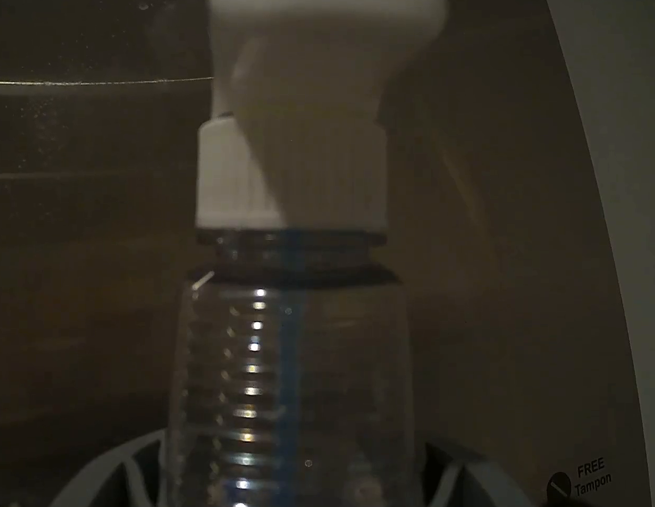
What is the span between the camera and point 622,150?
38.6cm

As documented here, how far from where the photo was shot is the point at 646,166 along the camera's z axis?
39.6 centimetres

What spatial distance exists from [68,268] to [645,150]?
16.78 inches

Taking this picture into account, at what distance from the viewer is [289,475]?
73 mm

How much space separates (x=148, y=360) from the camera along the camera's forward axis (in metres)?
0.165

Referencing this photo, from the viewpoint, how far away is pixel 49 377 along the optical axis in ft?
0.497

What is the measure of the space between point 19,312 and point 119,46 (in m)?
0.102

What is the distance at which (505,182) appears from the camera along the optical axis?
0.809ft

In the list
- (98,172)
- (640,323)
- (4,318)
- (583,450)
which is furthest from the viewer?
(640,323)

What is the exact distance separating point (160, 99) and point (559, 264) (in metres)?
0.198

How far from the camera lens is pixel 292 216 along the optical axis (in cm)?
8.1

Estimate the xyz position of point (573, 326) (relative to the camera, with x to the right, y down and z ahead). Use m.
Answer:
(0.121, 0.035, 0.248)

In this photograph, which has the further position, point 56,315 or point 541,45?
point 541,45

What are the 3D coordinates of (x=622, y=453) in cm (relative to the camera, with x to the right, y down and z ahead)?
(15.3, 10.1, 24.9)

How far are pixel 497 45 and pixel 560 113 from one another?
0.050m

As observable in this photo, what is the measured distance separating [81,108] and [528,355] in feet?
0.696

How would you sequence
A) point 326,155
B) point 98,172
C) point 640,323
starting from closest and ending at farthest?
point 326,155, point 98,172, point 640,323

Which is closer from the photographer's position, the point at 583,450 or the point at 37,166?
the point at 37,166

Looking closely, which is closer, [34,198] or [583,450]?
[34,198]

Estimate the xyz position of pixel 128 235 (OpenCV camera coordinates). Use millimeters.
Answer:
(-67, -7, 170)

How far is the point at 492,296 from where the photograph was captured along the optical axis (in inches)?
9.06

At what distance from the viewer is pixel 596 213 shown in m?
0.270

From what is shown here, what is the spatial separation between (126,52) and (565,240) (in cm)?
21.8
